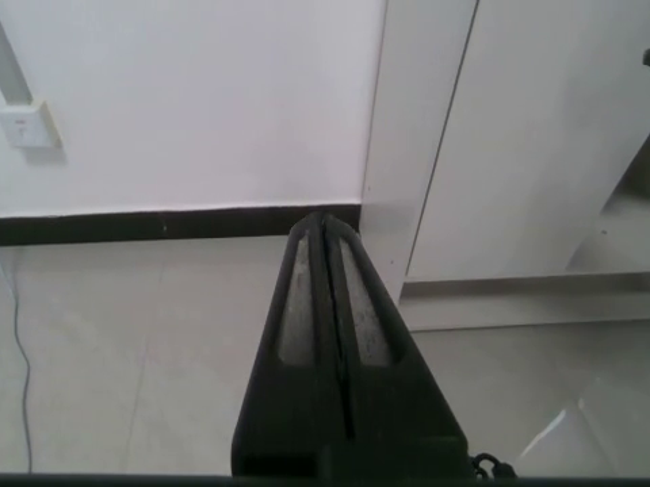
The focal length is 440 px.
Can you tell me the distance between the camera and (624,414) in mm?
572

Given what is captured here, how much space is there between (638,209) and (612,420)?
283 mm

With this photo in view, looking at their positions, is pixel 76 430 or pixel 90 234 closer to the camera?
pixel 76 430

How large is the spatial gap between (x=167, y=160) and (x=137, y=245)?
15.7cm

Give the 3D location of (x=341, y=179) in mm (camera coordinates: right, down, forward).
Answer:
(22, -96, 670)

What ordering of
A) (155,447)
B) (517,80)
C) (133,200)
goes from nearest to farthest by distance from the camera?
(517,80) → (155,447) → (133,200)

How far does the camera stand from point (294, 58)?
542 mm

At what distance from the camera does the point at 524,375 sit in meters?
0.594

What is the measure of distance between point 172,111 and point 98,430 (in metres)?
0.402

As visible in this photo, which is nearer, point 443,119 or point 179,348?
point 443,119

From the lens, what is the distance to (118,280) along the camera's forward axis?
0.622 m

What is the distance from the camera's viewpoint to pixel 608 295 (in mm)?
681

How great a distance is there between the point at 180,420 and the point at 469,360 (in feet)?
1.231

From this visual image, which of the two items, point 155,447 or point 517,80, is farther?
point 155,447

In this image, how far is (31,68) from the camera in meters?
0.497

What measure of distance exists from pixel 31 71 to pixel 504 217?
56.8 cm

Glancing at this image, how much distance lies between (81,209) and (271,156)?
29.5 cm

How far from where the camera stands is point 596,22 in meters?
0.353

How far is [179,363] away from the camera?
551 mm

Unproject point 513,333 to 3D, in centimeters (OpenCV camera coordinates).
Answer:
(25.9, 12.5, 63.6)

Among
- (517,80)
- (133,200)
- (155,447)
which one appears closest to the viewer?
(517,80)

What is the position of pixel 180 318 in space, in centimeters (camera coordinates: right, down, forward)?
(-20.1, 10.4, 59.3)

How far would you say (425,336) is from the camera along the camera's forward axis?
0.617 meters
